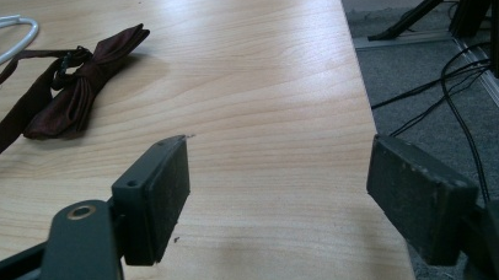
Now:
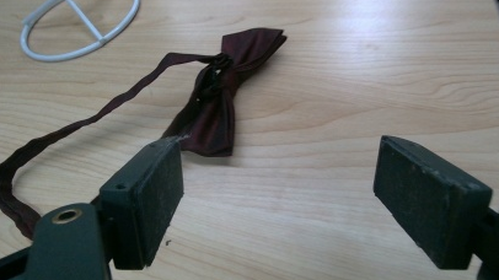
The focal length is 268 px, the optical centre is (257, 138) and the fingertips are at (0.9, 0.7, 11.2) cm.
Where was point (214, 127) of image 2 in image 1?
[67, 111]
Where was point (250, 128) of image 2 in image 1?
[108, 111]
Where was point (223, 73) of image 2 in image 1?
[83, 65]
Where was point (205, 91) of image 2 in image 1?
[54, 78]
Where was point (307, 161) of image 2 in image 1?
[154, 128]
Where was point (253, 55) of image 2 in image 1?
[118, 50]
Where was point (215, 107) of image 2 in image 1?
[70, 94]
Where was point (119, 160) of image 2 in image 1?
out of view
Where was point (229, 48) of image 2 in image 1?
[99, 48]
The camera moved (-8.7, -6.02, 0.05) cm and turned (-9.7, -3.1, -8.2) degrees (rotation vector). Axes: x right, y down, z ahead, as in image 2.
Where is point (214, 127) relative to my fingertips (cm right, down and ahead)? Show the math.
Same point in image 1: (67, 111)
Lens distortion: small
With the camera's turn undone = (67, 111) rotated by (9.7, 3.1, 8.2) degrees = (90, 40)
Shift in x = 90 - 214 = -124 px
Pixels from centre = 90 - 257 = -167 px
Depth = (focal length * move right - pixels from centre * move ahead) / shift = (268 * (-8.7) - (-167) * 0.05) / (-124) = (-2331.6 - (-8.35)) / (-124) = -2323.25 / (-124) = 18.7 cm
Right of the camera = (x - centre x) * depth / focal length = (214 - 257) * 18.7 / 268 = -3.0 cm
Down from the camera = (y - centre y) * depth / focal length = (127 - 138) * 18.7 / 268 = -0.8 cm
Offset = (right, down, depth) - fingertips = (-3.0, -0.8, 18.7) - (0.9, 0.7, 11.2) = (-3.9, -1.5, 7.5) cm
Between the fingers? no
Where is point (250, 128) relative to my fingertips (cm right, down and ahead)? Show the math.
Same point in image 1: (108, 111)
Lens distortion: small
With the camera's turn undone = (108, 111) rotated by (9.7, 3.1, 8.2) degrees = (130, 45)
Shift in x = 130 - 250 = -120 px
Pixels from centre = 130 - 257 = -127 px
Depth = (focal length * move right - pixels from centre * move ahead) / shift = (268 * (-8.7) - (-127) * 0.05) / (-120) = (-2331.6 - (-6.35)) / (-120) = -2325.25 / (-120) = 19.4 cm
Right of the camera = (x - centre x) * depth / focal length = (250 - 257) * 19.4 / 268 = -0.5 cm
Down from the camera = (y - centre y) * depth / focal length = (128 - 138) * 19.4 / 268 = -0.7 cm
Offset = (right, down, depth) - fingertips = (-0.5, -0.7, 19.4) - (0.9, 0.7, 11.2) = (-1.4, -1.4, 8.2) cm
Between the fingers? no
